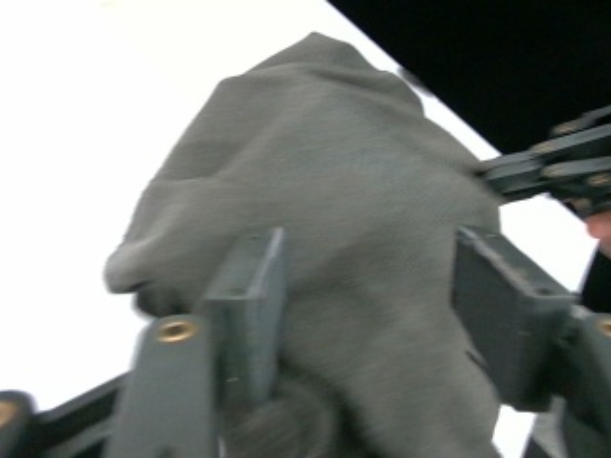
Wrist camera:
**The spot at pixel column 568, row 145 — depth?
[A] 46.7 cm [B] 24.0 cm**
B

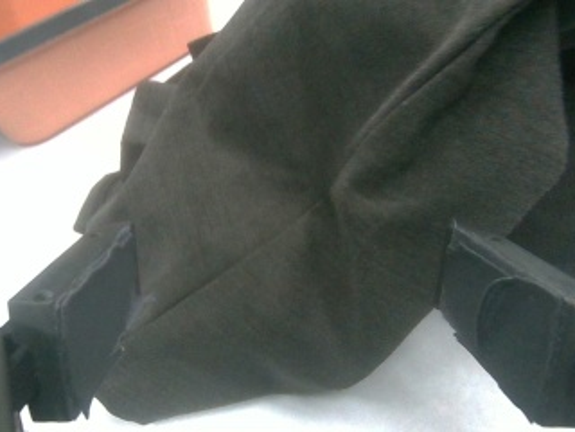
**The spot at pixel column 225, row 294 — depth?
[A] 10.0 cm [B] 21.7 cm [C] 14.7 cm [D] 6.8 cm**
C

